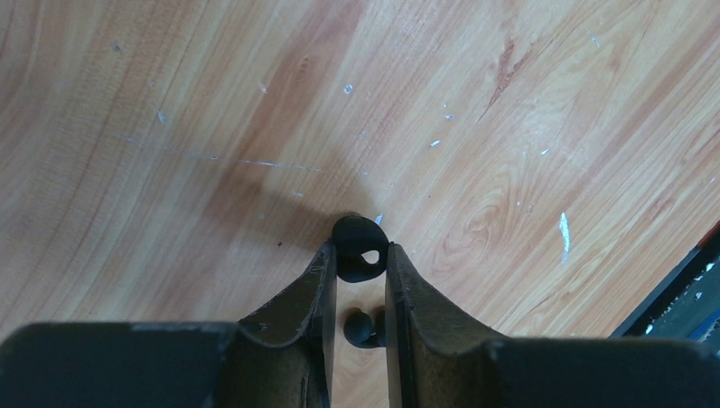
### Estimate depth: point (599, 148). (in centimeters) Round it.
around 18 centimeters

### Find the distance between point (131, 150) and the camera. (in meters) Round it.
around 0.12 meters

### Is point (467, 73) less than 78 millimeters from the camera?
no

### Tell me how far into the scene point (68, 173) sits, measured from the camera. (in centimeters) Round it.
around 11 centimeters

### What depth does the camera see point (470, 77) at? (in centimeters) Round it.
around 14 centimeters

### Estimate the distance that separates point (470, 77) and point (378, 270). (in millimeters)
around 81 millimeters

